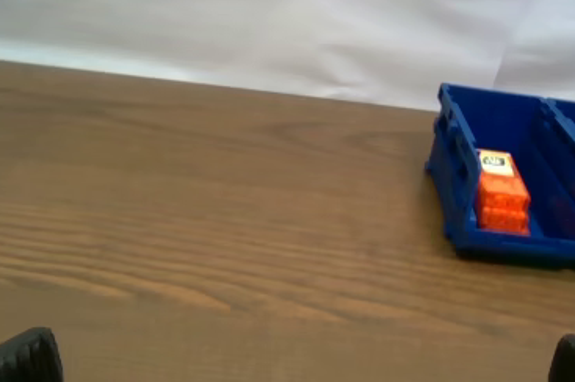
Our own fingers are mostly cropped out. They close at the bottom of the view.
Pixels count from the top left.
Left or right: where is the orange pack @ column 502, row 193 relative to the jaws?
The answer is right.
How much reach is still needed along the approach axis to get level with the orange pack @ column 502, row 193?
The orange pack @ column 502, row 193 is 0.285 m ahead.
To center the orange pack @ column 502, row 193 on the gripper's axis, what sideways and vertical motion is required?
The gripper should go 0.143 m to the right and 0.113 m down.
